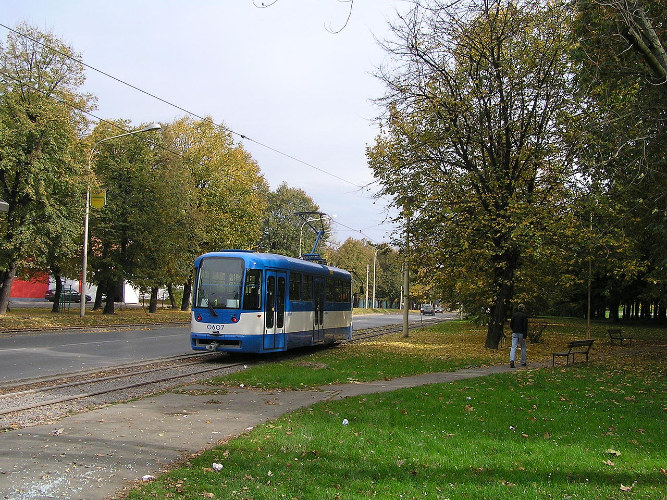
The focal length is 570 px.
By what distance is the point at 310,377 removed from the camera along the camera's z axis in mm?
12523

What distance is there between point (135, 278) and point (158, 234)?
3.23 meters

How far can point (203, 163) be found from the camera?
1871 inches

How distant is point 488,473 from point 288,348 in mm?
12313

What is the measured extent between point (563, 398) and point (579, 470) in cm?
467

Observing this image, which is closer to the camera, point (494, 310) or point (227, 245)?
point (494, 310)

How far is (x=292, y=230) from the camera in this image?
67.7m

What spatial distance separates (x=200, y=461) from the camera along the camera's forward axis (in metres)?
5.91

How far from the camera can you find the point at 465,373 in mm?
14141

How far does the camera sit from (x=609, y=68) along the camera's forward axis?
1209 cm

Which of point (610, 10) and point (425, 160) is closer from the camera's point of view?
point (610, 10)

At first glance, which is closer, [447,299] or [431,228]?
[431,228]

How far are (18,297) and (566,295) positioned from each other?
5958 centimetres

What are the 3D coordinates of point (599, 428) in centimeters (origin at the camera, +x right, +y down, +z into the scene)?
(360, 242, 768)

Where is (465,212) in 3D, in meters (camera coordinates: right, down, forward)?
(4.72, -1.33, 20.25)

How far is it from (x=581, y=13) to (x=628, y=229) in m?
12.3

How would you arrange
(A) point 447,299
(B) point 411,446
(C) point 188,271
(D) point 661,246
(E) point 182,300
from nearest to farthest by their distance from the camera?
(B) point 411,446
(D) point 661,246
(A) point 447,299
(C) point 188,271
(E) point 182,300

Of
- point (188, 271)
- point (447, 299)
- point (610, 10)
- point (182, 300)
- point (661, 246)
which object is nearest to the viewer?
point (610, 10)

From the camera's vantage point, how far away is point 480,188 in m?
21.0

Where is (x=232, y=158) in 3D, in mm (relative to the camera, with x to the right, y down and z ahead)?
(-8753, -7943, 48938)

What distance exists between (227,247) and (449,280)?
3023 cm

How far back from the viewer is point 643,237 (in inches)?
902

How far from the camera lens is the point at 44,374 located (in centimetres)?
1255
